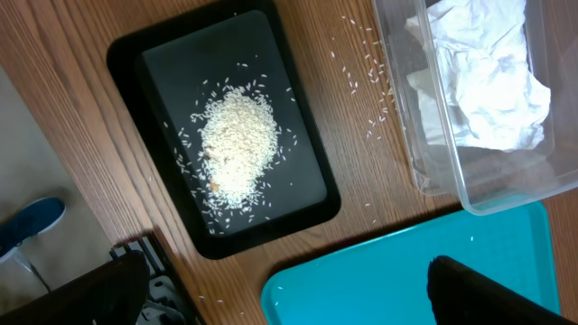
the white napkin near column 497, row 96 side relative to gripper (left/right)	Right.
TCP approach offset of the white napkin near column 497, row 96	25.7 centimeters.
